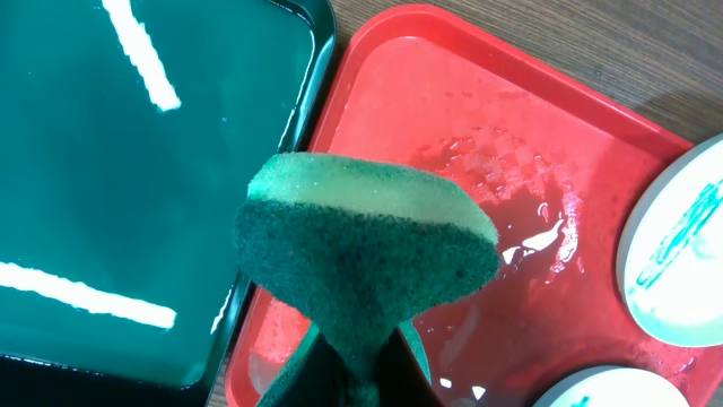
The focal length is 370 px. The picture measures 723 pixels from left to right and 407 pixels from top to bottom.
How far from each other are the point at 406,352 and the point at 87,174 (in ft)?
0.733

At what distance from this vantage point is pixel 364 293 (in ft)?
0.234

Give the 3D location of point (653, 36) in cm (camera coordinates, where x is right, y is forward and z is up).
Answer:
(20.7, 25.7, 11.9)

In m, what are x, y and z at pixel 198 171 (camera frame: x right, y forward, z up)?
(-0.099, 0.221, 0.020)

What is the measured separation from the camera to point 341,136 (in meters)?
0.232

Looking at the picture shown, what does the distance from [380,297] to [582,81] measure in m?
0.259

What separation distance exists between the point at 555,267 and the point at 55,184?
13.35 inches

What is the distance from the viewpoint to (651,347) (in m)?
0.318

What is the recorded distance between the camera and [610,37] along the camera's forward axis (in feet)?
0.825

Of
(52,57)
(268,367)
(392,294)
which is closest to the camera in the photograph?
(392,294)

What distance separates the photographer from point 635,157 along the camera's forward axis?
272 millimetres

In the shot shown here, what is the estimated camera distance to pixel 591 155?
0.870ft

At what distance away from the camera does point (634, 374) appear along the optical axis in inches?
12.02

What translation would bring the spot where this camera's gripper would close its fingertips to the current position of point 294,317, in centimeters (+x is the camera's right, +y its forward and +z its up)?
(-4.6, 16.0, -4.5)

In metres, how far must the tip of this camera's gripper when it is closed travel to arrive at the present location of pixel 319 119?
0.148

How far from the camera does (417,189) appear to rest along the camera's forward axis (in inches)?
3.00

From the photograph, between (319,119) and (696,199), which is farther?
(696,199)

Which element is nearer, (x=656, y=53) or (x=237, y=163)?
(x=237, y=163)

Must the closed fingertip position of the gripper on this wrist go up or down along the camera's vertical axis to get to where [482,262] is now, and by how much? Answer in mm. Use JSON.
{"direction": "up", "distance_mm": 22}

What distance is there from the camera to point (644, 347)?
317mm

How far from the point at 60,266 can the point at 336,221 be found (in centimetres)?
23.6

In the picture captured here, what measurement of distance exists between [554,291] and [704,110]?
0.179 meters

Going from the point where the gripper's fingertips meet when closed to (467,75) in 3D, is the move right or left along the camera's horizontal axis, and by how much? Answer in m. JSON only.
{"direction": "right", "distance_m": 0.069}

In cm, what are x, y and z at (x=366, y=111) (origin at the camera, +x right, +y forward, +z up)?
(0.3, 23.1, 5.8)

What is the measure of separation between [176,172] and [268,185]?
0.567ft

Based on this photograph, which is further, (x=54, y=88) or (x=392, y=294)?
(x=54, y=88)

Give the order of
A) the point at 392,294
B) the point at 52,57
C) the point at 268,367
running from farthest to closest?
the point at 268,367
the point at 52,57
the point at 392,294
